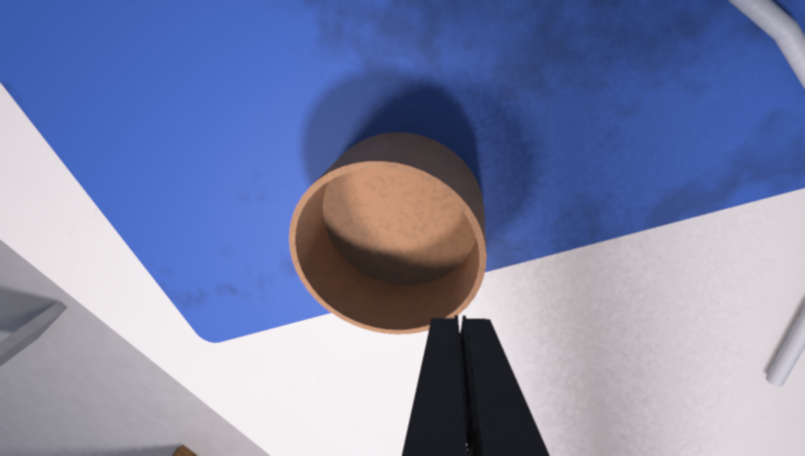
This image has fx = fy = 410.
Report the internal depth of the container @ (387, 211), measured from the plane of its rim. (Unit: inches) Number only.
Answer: 1.3
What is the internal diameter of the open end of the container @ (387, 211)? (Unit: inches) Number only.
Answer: 2.9
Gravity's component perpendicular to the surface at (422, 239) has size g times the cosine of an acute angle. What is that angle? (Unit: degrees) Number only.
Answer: 0
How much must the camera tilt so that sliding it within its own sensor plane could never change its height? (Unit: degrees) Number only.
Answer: 29
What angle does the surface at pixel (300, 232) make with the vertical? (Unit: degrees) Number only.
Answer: 1
